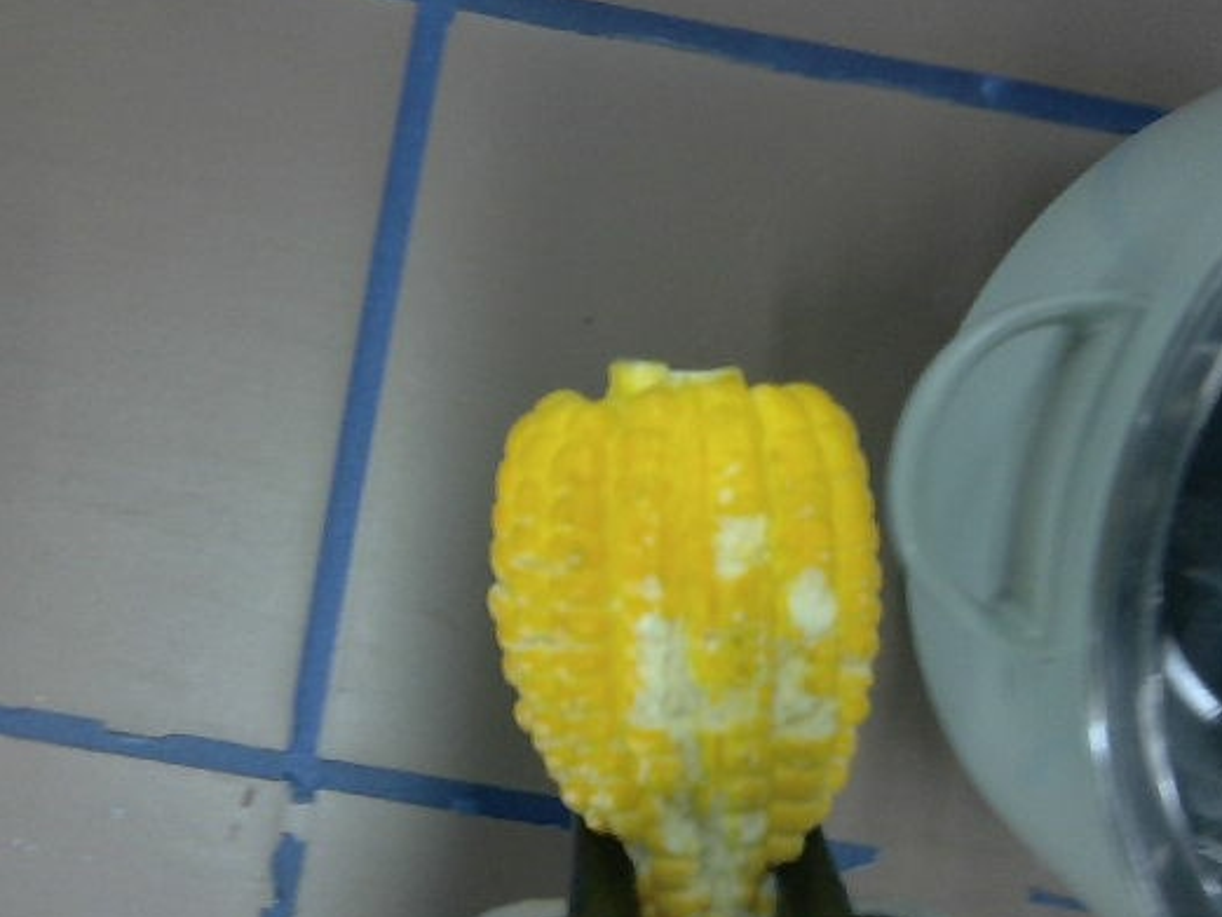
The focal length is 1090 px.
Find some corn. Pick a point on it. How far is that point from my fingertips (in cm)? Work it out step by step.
Where the fingertips would meet: pixel (688, 856), depth ≈ 16.0 cm
Corn: pixel (683, 601), depth ≈ 12.7 cm
Forward = object depth - fingertip depth = 12.7 - 16.0 = -3.3 cm
Right of the fingertips ≈ -0.3 cm
Down from the fingertips ≈ -4.2 cm
Straight-line distance = √(forward² + right² + down²) = √((-3.3)² + (-0.3)² + (-4.2)²) = 5.3 cm
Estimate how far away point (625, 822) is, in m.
0.131
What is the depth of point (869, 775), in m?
0.344
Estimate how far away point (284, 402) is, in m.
0.331
